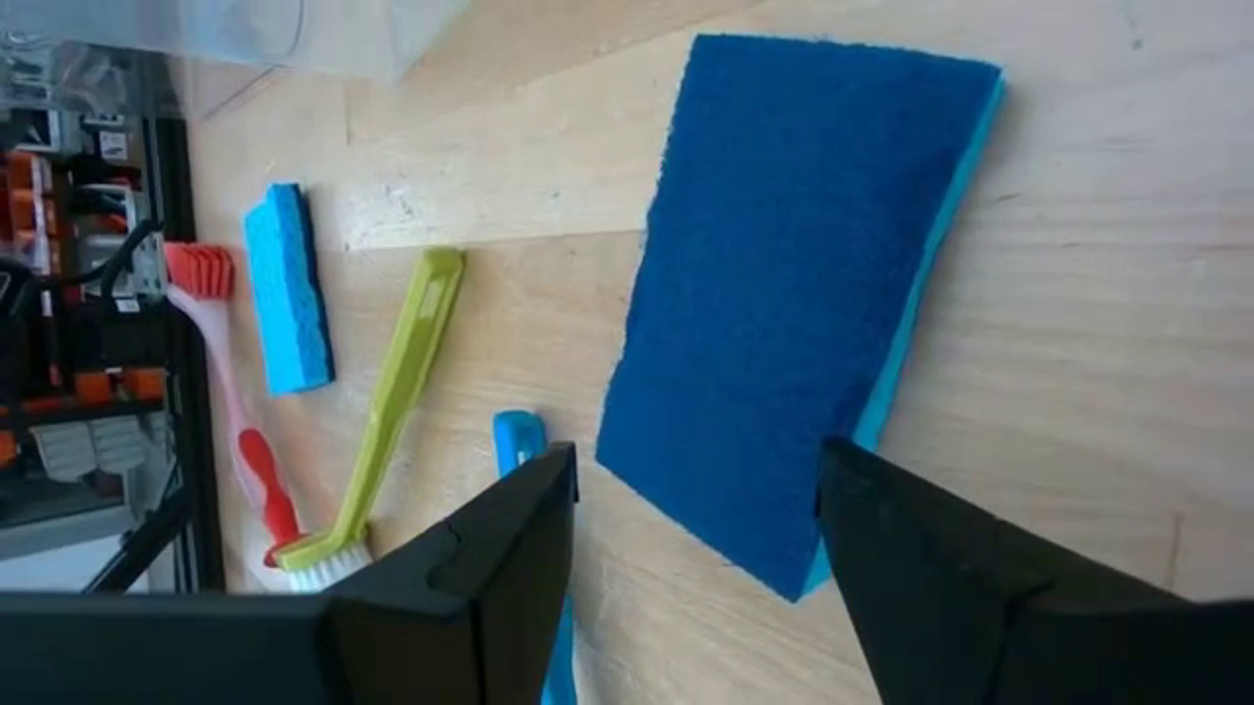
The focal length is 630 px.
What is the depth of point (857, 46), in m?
0.111
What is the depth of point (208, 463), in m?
0.506
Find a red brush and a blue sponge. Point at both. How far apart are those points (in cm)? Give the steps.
Red brush: at (202, 265), depth ≈ 41.3 cm
Blue sponge: at (829, 134), depth ≈ 11.6 cm
Offset in the image plane ≈ 32.0 cm
Depth offset = 41.3 - 11.6 = 29.7 cm
Distance = sqrt(offset in the image plane^2 + depth offset^2) = sqrt(32.0^2 + 29.7^2) = 43.7 cm
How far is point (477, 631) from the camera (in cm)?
5.8
